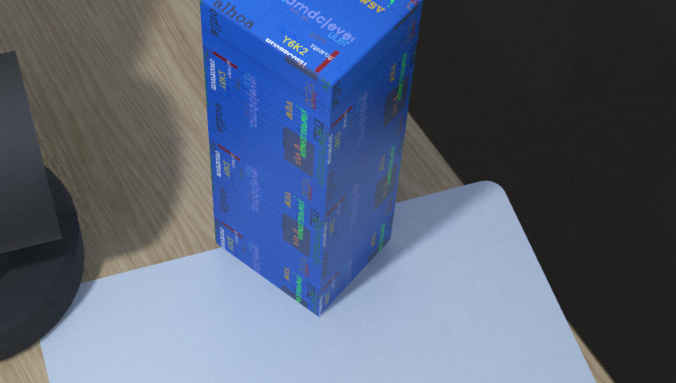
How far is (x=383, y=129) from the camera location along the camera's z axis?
2.205ft

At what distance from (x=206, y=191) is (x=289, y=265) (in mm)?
95

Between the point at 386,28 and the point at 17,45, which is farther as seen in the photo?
the point at 17,45

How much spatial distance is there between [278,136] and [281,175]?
3.1cm

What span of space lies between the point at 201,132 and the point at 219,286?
0.364 feet

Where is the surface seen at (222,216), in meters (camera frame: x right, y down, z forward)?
(-0.065, 0.014, 0.751)

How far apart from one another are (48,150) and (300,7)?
267mm

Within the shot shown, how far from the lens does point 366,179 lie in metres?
0.69

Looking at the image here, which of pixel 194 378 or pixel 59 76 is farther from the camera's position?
pixel 59 76

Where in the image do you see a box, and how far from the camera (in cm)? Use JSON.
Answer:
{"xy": [307, 133], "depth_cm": 62.7}

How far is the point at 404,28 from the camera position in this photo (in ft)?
2.03

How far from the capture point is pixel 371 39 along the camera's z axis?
1.971 ft

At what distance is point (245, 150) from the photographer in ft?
2.23

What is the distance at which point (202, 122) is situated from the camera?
832 millimetres

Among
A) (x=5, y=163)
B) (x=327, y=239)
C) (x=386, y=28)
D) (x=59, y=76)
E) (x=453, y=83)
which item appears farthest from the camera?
(x=453, y=83)

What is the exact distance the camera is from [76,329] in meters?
0.75

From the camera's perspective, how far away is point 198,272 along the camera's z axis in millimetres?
771

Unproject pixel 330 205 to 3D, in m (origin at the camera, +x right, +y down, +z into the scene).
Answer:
(-0.004, 0.007, 0.669)
